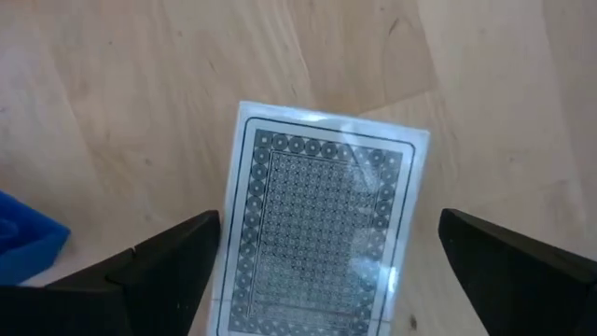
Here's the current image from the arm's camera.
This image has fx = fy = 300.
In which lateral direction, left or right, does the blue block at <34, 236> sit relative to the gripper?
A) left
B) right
A
